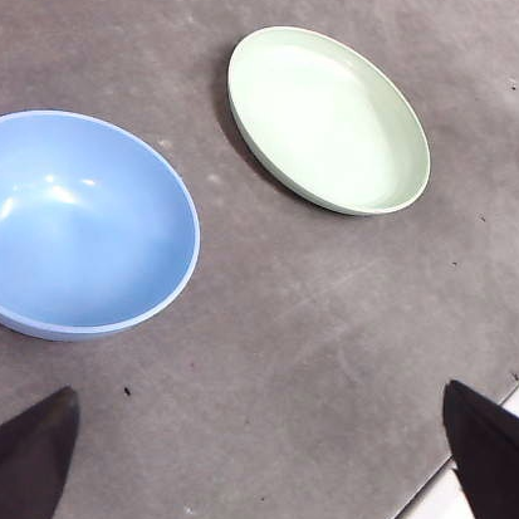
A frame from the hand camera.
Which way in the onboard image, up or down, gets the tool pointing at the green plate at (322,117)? Up.
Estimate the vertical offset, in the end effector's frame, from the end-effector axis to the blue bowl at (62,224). 2.8 cm down.
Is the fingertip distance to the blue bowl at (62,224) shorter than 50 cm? Yes.
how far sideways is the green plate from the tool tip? 5.3 cm right.
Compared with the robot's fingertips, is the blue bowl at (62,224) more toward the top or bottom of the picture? Top.
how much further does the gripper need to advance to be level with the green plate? 43.0 cm.
